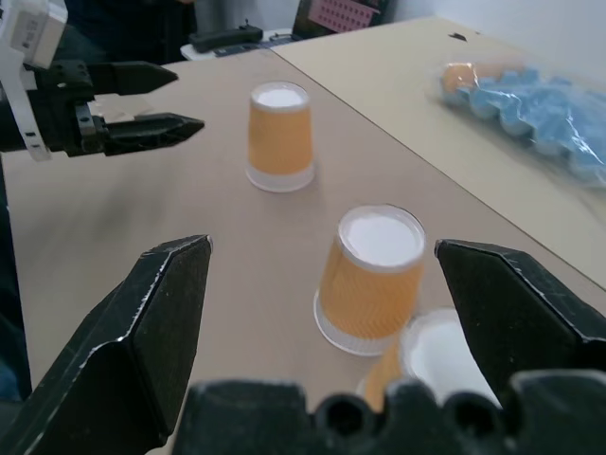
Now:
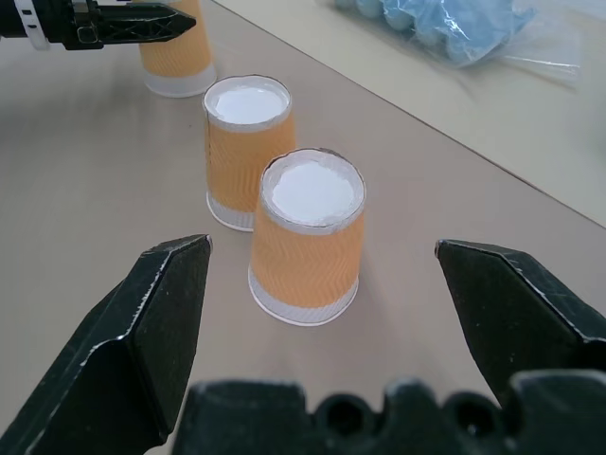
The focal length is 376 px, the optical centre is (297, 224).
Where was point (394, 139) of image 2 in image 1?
hidden
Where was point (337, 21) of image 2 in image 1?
[447, 119]
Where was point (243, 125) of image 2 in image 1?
[378, 265]
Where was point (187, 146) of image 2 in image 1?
[295, 245]
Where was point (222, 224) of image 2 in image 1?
[328, 343]
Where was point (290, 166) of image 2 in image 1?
[432, 329]
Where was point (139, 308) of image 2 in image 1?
on the gripper
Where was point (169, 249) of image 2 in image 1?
on the gripper
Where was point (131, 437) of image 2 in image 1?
on the gripper
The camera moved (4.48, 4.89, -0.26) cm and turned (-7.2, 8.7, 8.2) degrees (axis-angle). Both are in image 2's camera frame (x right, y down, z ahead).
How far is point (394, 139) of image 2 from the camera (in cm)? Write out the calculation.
Same point in image 1: hidden, so can't triangulate
Depth ≈ 35.2 cm
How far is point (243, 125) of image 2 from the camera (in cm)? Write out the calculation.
Same point in image 1: (378, 265)
Lens distortion: small
Corrected for the turn = (378, 265) rotated by (7.2, -8.7, -8.2) degrees = (321, 210)
Disparity in y = 210 - 125 = 85 px
Pixels from centre = 210 - 224 = -14 px
Depth = (focal length * move down - pixels from centre * move ahead) / disparity = (376 * 4.89 - (-14) * (-0.26)) / 85 = (1838.64 - 3.64) / 85 = 1835 / 85 = 21.6 cm
